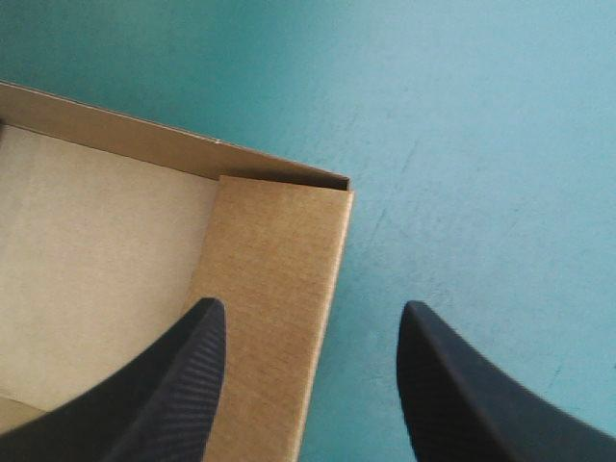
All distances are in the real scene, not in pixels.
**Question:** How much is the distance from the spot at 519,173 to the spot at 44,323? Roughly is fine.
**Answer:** 33 cm

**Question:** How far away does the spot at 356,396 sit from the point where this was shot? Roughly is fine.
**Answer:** 31 cm

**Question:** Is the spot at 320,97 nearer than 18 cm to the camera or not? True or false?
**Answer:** false

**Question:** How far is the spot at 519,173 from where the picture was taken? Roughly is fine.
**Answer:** 33 cm

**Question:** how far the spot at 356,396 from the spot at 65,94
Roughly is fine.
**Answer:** 29 cm

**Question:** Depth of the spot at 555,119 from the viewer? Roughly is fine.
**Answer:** 33 cm

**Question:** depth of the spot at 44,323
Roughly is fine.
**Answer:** 32 cm

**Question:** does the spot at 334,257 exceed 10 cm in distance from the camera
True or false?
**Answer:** true

